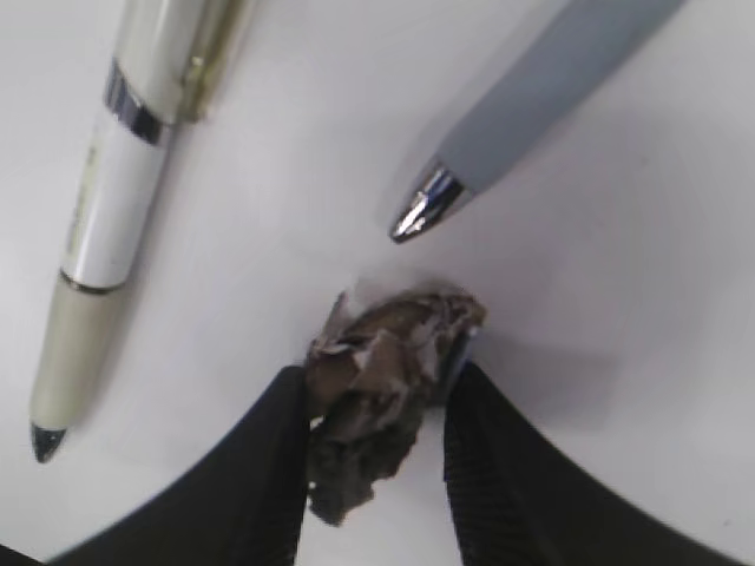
Centering the claw on the grey pen located at (543,89) means moving it 24 mm right and 61 mm up.
Centering the claw on the cream pen located at (119,201) means moving it 43 mm left and 42 mm up.
